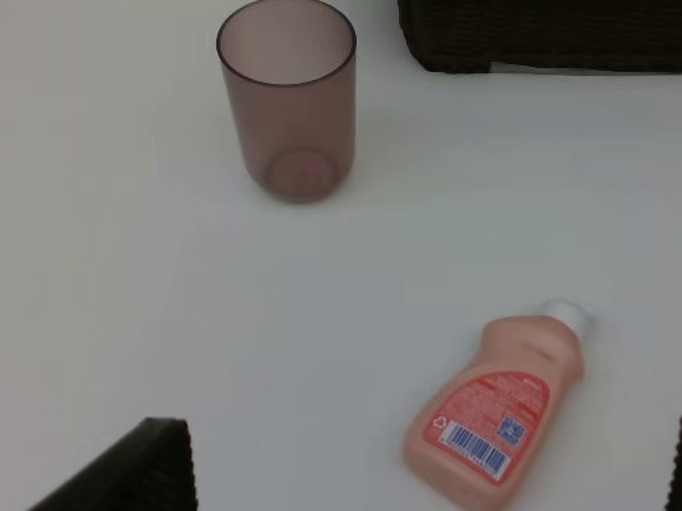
To line up with the pink bottle at column 500, row 414, the gripper must shift right.
The remaining forward travel before the fingers are even with the pink bottle at column 500, row 414 is 7.9 inches.
